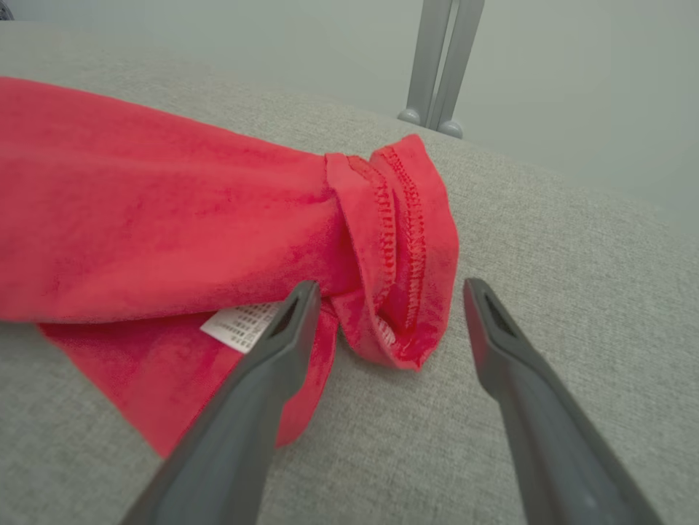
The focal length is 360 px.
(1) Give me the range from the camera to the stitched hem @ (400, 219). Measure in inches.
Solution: about 4.8 in
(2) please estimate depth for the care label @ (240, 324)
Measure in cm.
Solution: about 13.5 cm
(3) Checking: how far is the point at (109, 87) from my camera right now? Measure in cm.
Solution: about 26.8 cm
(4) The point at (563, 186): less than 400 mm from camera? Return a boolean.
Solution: true
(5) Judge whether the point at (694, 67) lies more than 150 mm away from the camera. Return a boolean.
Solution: true
